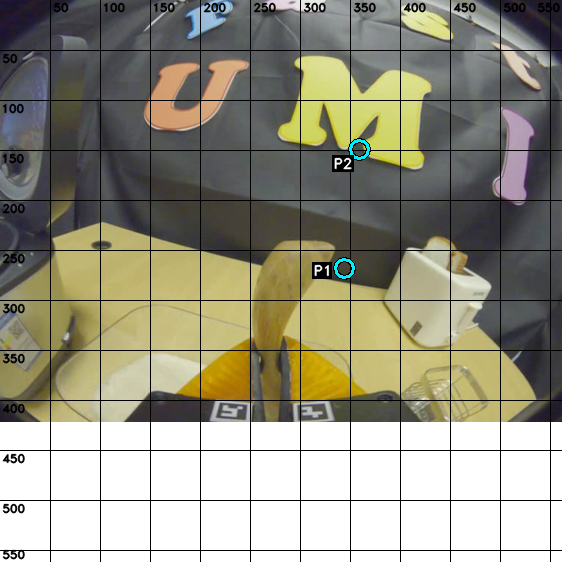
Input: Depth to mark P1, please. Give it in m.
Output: Somewhere near 0.579m.
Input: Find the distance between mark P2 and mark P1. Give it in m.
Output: Best guess: 0.333m.
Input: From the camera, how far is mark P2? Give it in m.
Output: Approximately 0.539m.
